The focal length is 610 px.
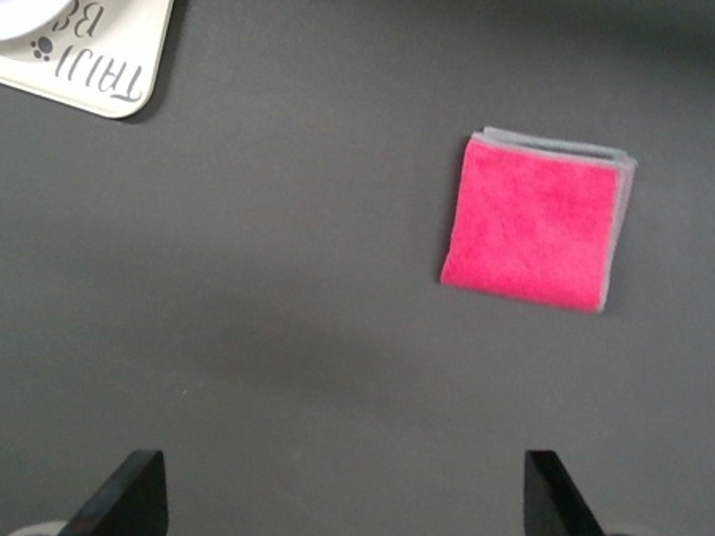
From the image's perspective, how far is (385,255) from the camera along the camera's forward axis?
491mm

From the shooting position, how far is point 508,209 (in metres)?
0.45

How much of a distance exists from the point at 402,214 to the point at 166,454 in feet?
0.99

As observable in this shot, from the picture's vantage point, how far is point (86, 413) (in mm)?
563

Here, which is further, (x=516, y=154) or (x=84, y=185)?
(x=84, y=185)

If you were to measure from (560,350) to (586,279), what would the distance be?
6.5cm

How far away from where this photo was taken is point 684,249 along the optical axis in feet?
1.48

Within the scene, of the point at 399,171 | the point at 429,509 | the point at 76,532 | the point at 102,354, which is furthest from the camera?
the point at 102,354

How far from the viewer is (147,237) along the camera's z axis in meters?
0.53

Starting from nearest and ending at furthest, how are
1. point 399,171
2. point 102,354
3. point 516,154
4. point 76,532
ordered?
point 76,532 → point 516,154 → point 399,171 → point 102,354

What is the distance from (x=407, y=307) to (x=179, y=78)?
26.4cm

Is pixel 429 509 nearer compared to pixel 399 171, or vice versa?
pixel 399 171

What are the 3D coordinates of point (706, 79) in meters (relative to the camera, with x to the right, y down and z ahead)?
(0.252, -0.136, 0.430)

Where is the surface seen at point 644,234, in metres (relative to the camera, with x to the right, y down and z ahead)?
(0.216, -0.025, 0.453)

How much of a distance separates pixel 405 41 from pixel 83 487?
0.49 metres

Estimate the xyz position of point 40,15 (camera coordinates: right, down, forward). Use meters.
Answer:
(-0.264, -0.211, 0.509)

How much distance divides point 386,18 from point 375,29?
12mm

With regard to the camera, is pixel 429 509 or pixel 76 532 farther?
pixel 429 509

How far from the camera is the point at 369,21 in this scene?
46.6 cm

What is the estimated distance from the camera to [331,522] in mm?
536

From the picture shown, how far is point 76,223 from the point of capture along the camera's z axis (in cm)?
53.7

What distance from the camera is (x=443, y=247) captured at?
48.2 cm

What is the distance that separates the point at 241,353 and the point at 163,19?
282 mm
